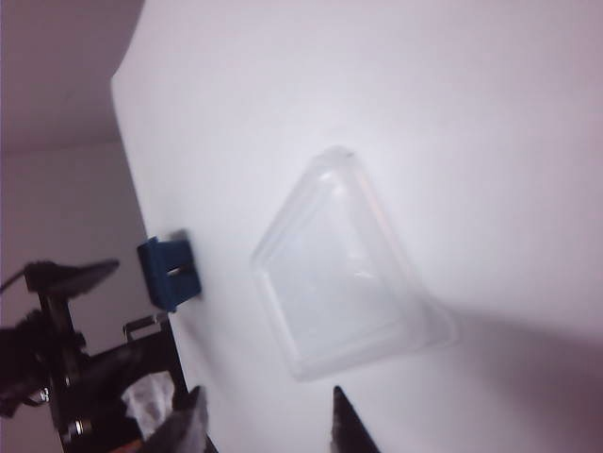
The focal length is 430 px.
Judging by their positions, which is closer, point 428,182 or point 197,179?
point 428,182

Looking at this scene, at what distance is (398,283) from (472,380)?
35mm

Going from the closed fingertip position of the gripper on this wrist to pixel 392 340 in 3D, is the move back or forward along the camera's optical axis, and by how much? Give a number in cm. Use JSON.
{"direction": "forward", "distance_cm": 5.4}

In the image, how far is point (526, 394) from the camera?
0.346 ft

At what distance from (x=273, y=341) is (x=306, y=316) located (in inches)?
2.33

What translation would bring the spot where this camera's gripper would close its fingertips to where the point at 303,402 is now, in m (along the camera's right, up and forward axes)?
(0.007, -0.061, 0.142)

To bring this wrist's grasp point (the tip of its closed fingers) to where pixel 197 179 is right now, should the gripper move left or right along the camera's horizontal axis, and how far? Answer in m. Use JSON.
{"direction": "left", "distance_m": 0.074}

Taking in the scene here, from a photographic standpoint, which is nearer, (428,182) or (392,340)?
(428,182)

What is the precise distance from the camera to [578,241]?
0.282ft

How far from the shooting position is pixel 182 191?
373 mm

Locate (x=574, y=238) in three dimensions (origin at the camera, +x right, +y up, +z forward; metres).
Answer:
(0.054, -0.003, 0.087)

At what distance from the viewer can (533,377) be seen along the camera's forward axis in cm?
10.3

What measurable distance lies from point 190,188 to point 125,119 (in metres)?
0.262

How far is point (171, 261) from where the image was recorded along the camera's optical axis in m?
0.382

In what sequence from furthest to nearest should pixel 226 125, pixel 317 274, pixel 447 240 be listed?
pixel 226 125, pixel 317 274, pixel 447 240

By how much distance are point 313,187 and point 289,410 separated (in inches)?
6.11

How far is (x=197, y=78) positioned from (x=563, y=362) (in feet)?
0.800

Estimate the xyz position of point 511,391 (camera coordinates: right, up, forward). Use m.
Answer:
(0.052, -0.042, 0.109)

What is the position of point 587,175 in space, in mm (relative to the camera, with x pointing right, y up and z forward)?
(53, 10, 82)

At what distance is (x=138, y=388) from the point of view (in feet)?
1.290

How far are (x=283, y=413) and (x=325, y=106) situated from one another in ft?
0.667

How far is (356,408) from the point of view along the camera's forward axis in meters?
0.184

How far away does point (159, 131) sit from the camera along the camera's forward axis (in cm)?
39.3

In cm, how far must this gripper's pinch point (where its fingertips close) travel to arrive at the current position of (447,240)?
6.1

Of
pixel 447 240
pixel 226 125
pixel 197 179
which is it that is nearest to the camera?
pixel 447 240

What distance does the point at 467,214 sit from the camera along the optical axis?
10.8 centimetres

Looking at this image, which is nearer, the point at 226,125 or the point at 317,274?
the point at 317,274
